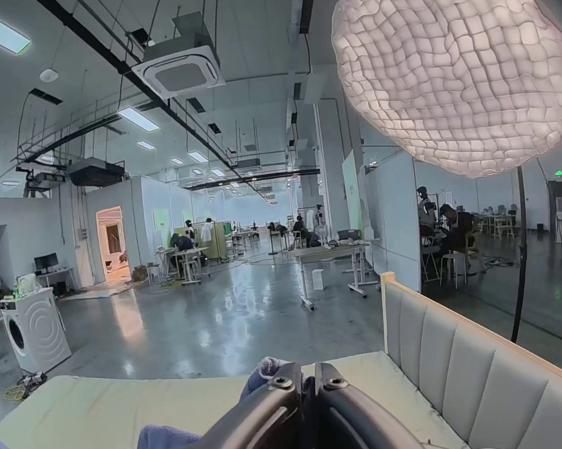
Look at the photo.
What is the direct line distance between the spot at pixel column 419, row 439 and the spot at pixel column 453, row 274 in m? 3.84 m
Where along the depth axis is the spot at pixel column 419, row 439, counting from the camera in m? 0.48 m
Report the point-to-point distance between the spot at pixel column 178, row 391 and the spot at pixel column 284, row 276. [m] 4.29 m
